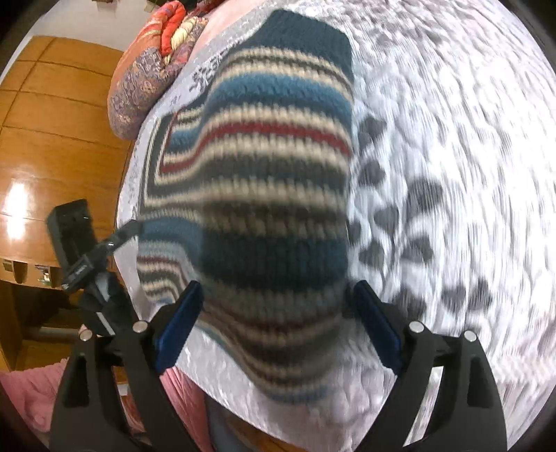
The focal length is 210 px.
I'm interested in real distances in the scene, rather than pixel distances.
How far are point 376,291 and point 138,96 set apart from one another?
0.911 m

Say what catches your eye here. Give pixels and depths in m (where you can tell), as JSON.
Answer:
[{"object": "floral quilt roll", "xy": [153, 63]}, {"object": "sweater", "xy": [271, 195], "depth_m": 0.093}]

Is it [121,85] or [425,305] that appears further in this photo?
[121,85]

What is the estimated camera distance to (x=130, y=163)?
0.779m

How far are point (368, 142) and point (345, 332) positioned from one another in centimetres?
12.8

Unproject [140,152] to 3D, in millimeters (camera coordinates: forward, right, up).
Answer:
(667, -534, 301)

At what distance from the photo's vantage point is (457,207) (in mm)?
90

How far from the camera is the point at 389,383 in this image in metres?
0.100

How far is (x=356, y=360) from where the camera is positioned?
118mm

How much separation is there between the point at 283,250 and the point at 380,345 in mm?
63

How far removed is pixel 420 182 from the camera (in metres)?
0.106

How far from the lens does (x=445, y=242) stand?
9.4 centimetres

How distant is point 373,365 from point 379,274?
6.2 centimetres

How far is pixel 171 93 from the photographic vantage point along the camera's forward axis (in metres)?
0.543

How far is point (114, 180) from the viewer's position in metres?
1.436

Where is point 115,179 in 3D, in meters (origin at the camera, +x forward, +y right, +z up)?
(1.439, -1.428, 0.442)

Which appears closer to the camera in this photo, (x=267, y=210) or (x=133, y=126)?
(x=267, y=210)

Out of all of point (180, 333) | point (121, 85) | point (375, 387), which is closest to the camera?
point (180, 333)
